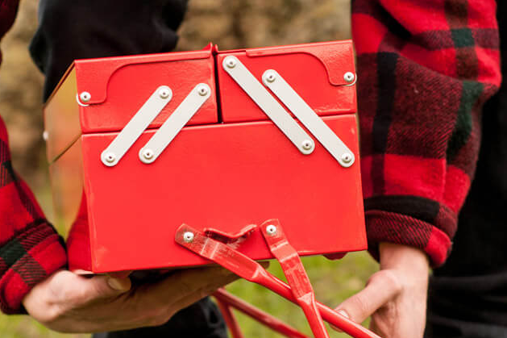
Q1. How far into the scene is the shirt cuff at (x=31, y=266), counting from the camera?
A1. The shirt cuff at (x=31, y=266) is at a depth of 96.2 centimetres.

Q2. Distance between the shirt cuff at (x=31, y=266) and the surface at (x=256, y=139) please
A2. The Euclidean distance from the shirt cuff at (x=31, y=266) to the surface at (x=256, y=139) measures 24.6 centimetres.

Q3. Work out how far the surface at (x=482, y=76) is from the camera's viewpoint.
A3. The range from the camera to the surface at (x=482, y=76) is 98.8 centimetres.

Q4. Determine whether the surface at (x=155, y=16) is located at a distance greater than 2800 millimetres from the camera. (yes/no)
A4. no

